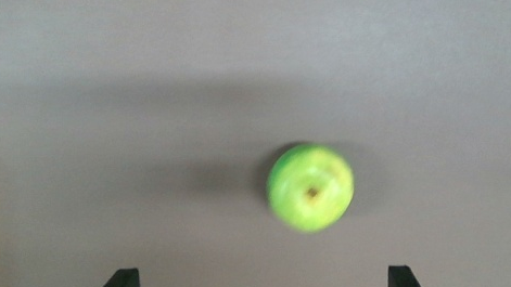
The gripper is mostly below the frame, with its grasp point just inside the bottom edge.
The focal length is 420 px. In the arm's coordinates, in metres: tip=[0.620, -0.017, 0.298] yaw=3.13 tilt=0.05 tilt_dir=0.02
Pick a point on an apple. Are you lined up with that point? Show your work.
Apple: pixel (309, 179)
Where the gripper would land: (292, 155)
Offset right in the picture: about 0.016 m
Offset up in the picture: about -0.018 m
Picture right, in the arm's axes = (cos(yaw), sin(yaw)) = (cos(3.13), sin(3.13)) = (-1.000, 0.012)
Picture up, in the arm's axes = (-sin(yaw), cos(yaw)) = (-0.012, -1.000)
Move = offset right * picture right + offset up * picture up = 0.016 * (-1.000, 0.012) + (-0.018) * (-0.012, -1.000) = (-0.016, 0.018) m
Target = tip + move = (0.620, -0.017) + (-0.016, 0.018) = (0.604, 0.001) m
Distance to move = sqrt((-0.016)^2 + 0.018^2) = 0.024 m
Lined up (within 0.02 m)? 0.024 >= 0.02, so no
